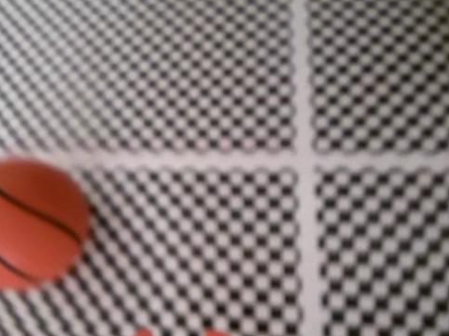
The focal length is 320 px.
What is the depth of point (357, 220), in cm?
16.6
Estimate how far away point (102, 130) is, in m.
0.20
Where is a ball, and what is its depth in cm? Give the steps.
Position in the image: (15, 222)
Opposite edges: (14, 159), (14, 288)
Span in pixels = 288 - 159 = 129 px
Physical span ~ 5.4 cm
Depth = focal length * physical span / span in pixels = 320 * 5.4 / 129 = 13.4 cm
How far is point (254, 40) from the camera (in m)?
0.20
